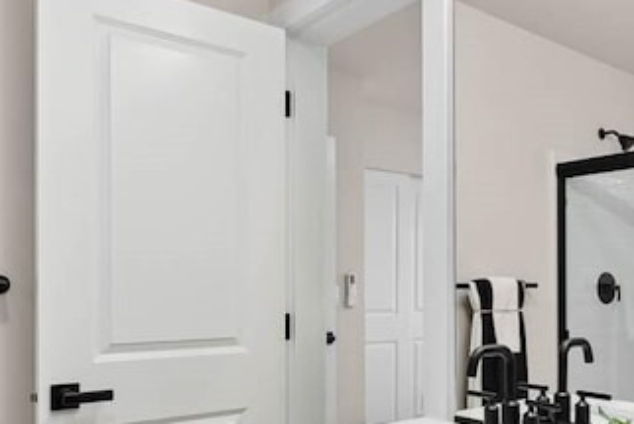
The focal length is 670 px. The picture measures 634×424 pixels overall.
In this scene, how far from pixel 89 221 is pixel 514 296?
3.73ft

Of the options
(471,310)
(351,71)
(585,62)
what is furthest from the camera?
(351,71)

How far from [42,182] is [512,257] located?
3.95 ft

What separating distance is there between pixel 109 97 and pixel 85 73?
8cm

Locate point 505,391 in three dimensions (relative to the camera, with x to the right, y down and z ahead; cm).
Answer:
(40, 38, 135)

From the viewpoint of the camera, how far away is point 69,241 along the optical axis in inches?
73.4

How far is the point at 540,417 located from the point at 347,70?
1.33m

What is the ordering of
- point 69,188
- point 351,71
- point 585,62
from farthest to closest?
point 351,71, point 69,188, point 585,62

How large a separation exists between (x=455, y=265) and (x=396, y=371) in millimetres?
422

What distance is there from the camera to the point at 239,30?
219cm

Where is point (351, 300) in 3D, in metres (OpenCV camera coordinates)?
(0.11, 0.29, 2.15)

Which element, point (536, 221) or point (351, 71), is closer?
point (536, 221)

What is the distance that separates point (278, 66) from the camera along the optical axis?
7.44 feet

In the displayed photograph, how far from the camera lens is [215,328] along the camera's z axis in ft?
6.71

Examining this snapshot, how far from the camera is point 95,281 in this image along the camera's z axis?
190cm

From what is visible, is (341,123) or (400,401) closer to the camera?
(400,401)

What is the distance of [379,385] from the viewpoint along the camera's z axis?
196cm

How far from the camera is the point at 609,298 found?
4.11ft

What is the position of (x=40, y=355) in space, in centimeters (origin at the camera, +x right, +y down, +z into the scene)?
(-69, 37, 179)

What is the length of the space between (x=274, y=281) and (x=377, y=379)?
0.46m

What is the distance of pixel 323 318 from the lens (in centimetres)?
228

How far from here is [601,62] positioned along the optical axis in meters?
1.30

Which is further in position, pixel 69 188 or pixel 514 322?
pixel 69 188
